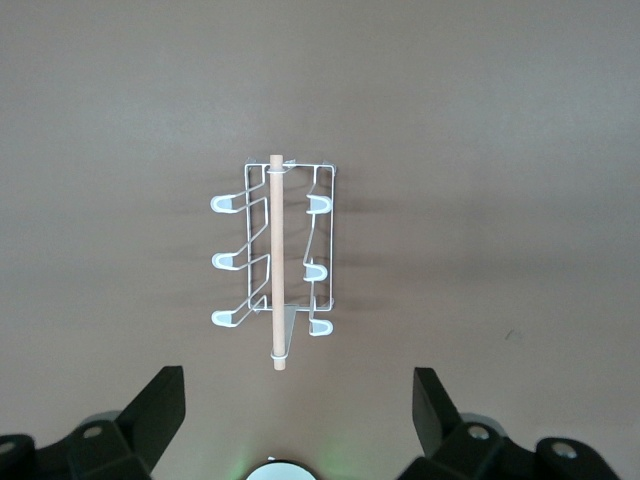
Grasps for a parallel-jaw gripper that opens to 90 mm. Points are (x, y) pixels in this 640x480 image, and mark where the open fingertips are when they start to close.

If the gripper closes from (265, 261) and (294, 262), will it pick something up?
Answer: Yes

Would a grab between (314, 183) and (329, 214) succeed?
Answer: Yes

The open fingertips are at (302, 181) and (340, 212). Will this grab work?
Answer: Yes

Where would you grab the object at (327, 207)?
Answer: [[320, 183], [320, 218]]

